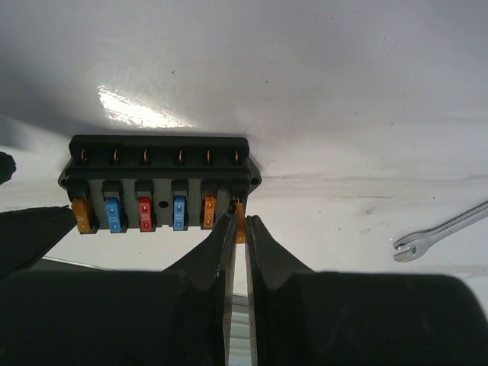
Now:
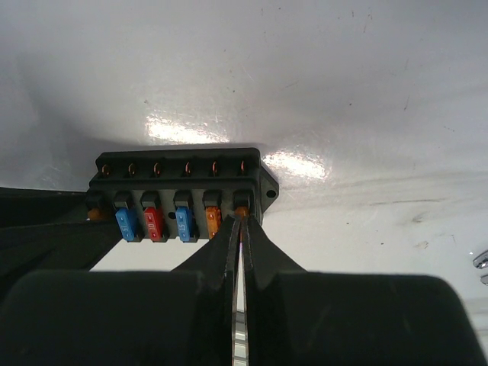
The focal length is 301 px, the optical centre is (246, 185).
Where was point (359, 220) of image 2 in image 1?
[327, 209]
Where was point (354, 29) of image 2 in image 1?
[379, 52]
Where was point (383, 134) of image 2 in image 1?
[369, 142]
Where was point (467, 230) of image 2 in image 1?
[398, 221]
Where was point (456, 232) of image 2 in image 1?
[391, 222]
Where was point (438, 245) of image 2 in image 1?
[376, 232]
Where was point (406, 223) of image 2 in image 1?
[361, 214]
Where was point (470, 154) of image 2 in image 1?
[419, 165]
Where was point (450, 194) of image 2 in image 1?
[397, 193]
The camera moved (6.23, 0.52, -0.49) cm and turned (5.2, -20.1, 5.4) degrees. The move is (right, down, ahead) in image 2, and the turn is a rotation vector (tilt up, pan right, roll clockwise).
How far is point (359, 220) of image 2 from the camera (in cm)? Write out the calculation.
In image 1: (327, 209)
Lens distortion: small
Corrected for the turn = (327, 209) rotated by (-5.2, 20.1, -5.4) degrees = (464, 229)
Shift in x = 464 - 359 = 105 px
Pixels from centre = 464 - 246 = 218 px
Depth = (focal length * move right - pixels from centre * move ahead) / shift = (301 * 6.23 - 218 * (-0.49)) / 105 = (1875.23 - (-106.82)) / 105 = 1982.05 / 105 = 18.9 cm
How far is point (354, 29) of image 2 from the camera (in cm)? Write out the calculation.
In image 1: (379, 52)
Lens distortion: small
Corrected for the turn = (379, 52) rotated by (-5.2, 20.1, -5.4) degrees = (509, 35)
Shift in x = 509 - 354 = 155 px
Pixels from centre = 509 - 246 = 263 px
Depth = (focal length * move right - pixels from centre * move ahead) / shift = (301 * 6.23 - 263 * (-0.49)) / 155 = (1875.23 - (-128.87)) / 155 = 2004.1 / 155 = 12.9 cm
